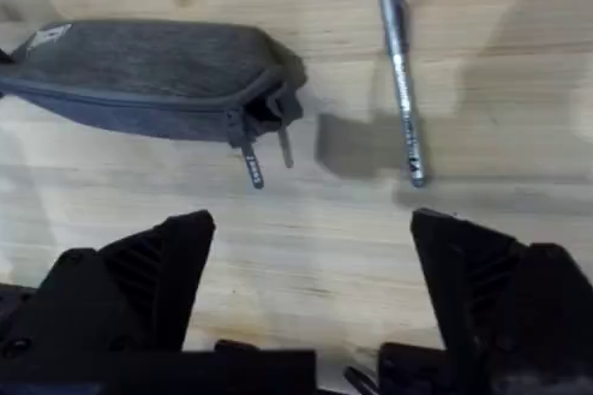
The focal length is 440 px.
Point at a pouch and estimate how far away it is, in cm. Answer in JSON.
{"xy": [172, 81], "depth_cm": 27.8}
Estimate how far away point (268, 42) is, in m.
0.326
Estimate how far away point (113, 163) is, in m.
0.416
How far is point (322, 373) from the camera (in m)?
0.429
